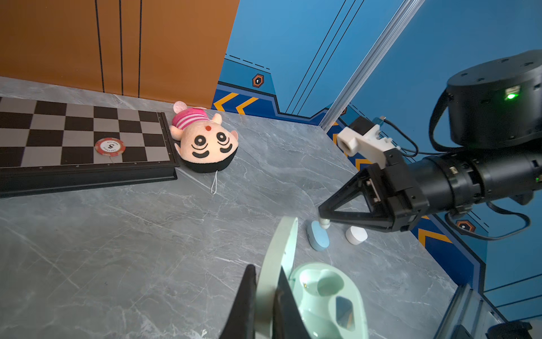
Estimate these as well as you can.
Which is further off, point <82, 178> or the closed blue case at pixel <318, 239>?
the closed blue case at pixel <318, 239>
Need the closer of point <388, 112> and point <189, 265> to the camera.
point <189, 265>
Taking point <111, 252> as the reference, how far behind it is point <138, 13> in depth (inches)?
5.7 in
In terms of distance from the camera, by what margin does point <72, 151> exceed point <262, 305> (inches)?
8.6 in
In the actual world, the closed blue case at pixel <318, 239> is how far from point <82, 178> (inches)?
16.9 in
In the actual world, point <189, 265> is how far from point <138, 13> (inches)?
19.1 in
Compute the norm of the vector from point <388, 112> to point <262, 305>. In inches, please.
34.8 in
